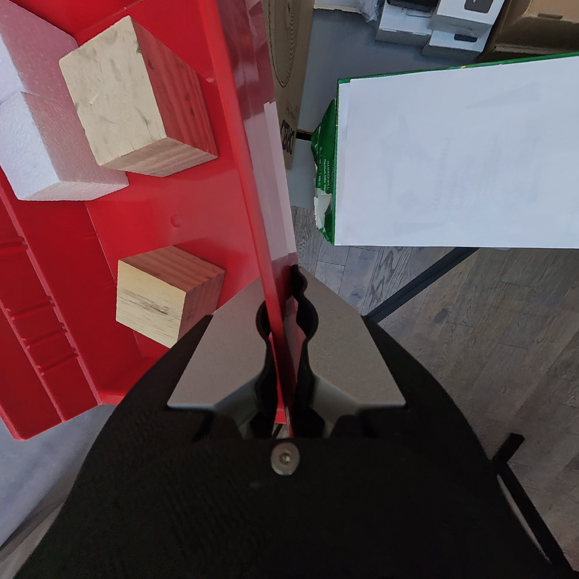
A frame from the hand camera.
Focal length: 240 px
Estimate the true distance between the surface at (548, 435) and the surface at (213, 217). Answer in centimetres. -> About 255.7cm.
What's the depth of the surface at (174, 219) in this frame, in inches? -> Somewhere near 7.5in.
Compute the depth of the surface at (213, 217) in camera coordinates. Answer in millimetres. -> Depth: 183mm.
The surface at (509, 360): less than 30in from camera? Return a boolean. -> False
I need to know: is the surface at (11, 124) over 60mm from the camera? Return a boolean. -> True
